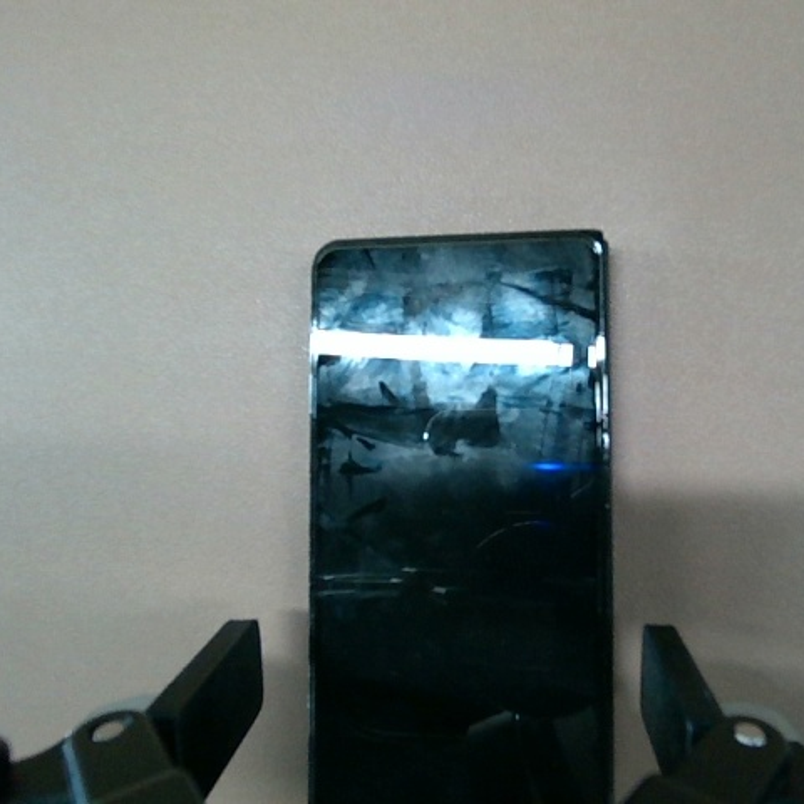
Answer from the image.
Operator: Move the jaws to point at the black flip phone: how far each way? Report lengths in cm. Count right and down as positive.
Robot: [+0.1, -4.4]
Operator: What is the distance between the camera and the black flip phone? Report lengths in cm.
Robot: 15.4
